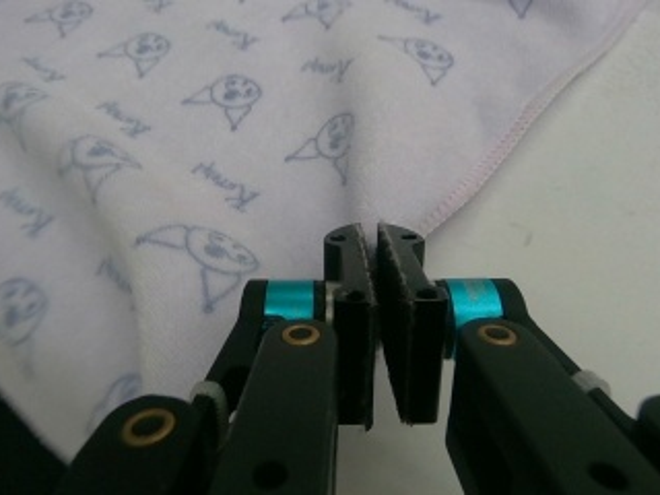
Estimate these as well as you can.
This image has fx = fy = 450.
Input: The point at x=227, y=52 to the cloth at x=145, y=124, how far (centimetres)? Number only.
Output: 5.0
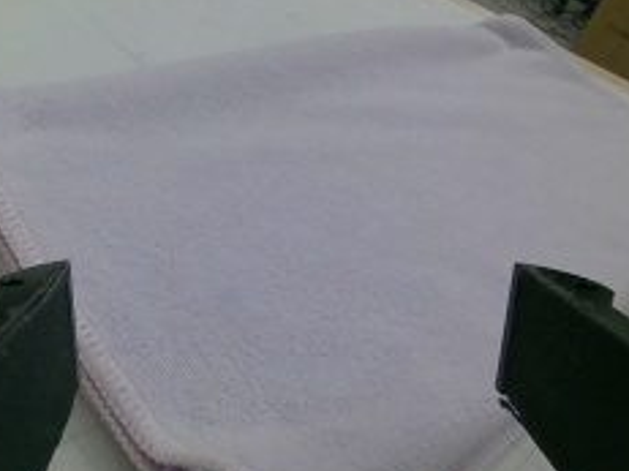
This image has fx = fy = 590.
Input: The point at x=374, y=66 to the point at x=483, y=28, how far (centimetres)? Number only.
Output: 12.0
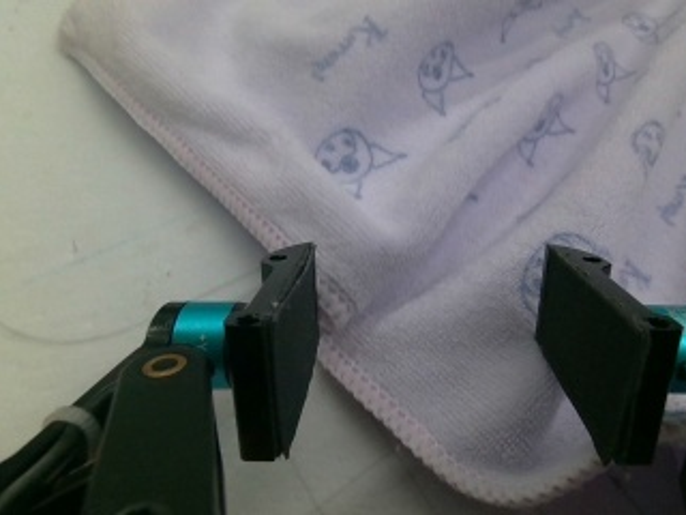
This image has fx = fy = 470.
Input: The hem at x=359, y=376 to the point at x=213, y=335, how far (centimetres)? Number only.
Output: 2.9
